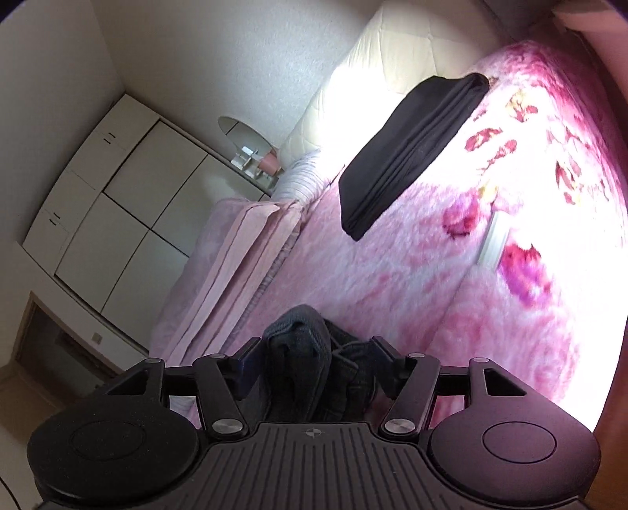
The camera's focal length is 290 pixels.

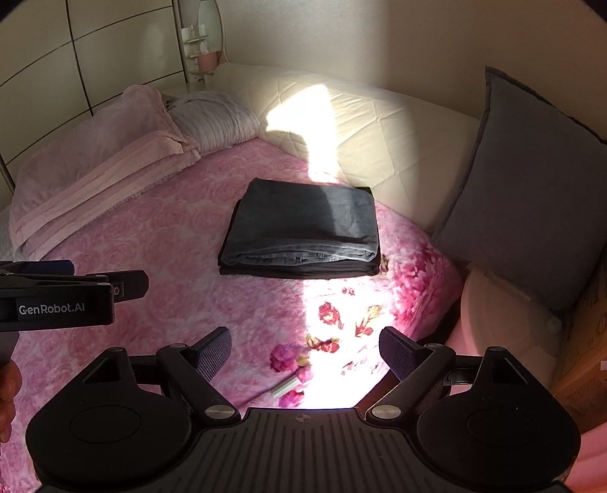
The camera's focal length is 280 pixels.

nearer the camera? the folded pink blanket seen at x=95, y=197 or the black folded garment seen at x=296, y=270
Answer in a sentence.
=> Pretty sure it's the black folded garment.
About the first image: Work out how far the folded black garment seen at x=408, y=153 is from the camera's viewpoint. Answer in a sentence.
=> It's 0.39m away.
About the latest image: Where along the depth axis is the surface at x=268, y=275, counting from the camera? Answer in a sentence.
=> The depth is 0.61m.
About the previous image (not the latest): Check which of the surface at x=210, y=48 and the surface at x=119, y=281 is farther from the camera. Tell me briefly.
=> The surface at x=119, y=281, by depth.
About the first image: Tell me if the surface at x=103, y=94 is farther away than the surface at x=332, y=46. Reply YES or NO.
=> YES
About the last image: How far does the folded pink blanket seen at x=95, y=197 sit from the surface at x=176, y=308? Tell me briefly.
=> Roughly 0.56m in a straight line.
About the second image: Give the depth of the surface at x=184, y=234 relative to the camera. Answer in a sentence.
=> It's about 0.75m away.
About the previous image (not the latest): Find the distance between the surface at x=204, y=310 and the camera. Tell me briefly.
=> Looks like 0.88m.
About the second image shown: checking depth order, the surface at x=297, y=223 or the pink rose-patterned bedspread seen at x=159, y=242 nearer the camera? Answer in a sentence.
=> The surface at x=297, y=223 is nearer the lens.
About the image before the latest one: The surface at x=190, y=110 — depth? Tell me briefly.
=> 1.79m, roughly.
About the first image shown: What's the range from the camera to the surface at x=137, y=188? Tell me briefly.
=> About 2.04m.
